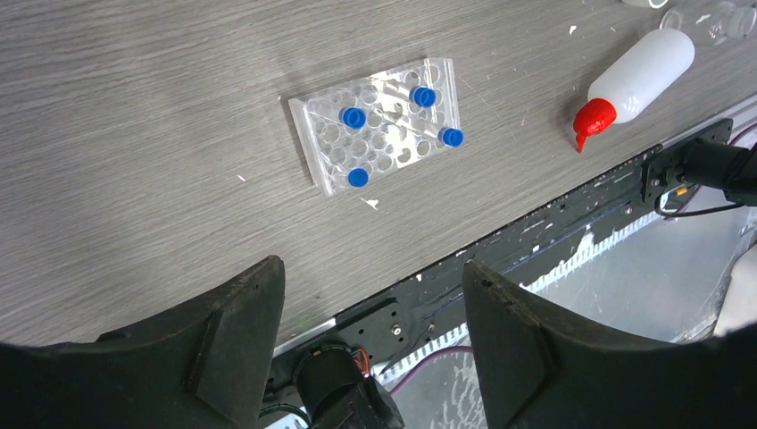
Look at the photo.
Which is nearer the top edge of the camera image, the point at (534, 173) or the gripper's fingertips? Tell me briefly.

The point at (534, 173) is nearer the top of the camera image than the gripper's fingertips.

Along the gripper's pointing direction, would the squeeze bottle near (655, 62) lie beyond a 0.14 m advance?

yes

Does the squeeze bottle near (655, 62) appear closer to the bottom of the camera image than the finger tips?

No.

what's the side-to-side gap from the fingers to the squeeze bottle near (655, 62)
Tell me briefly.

0.297 m to the right or so.

